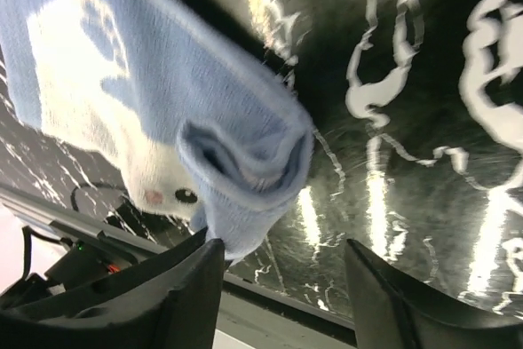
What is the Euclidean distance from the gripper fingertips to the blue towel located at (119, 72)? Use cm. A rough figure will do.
11 centimeters in a straight line.
